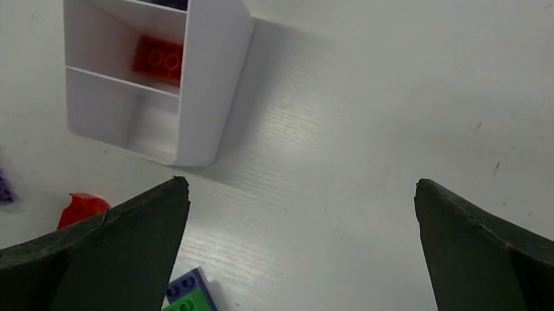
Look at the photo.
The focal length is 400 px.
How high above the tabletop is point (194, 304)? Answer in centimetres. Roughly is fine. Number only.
3
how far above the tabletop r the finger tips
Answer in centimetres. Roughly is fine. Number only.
19
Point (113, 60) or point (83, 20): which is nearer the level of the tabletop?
point (113, 60)
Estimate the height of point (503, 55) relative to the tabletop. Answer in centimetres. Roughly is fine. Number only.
0
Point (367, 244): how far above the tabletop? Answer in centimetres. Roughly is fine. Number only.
0
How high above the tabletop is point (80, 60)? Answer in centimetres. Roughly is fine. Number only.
8
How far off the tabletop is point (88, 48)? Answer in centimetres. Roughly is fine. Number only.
8
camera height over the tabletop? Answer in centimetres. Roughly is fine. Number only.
33
